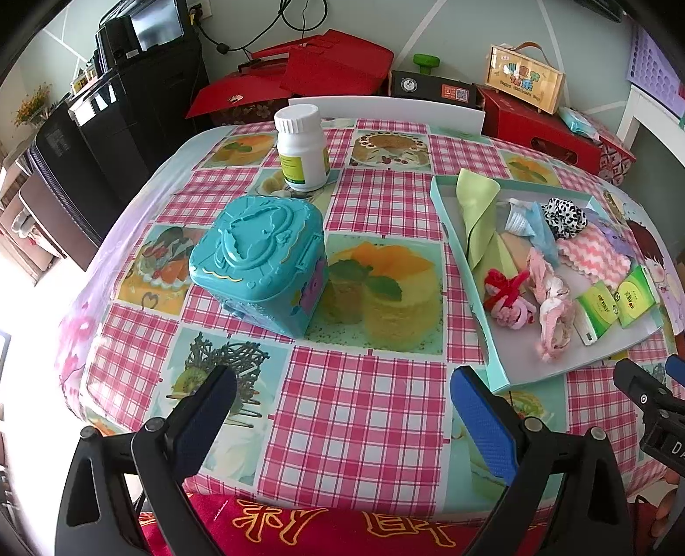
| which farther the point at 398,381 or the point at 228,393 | The point at 398,381. |
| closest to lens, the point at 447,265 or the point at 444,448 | The point at 444,448. |
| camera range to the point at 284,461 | 5.9 inches. |
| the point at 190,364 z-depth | 7.9 inches. |
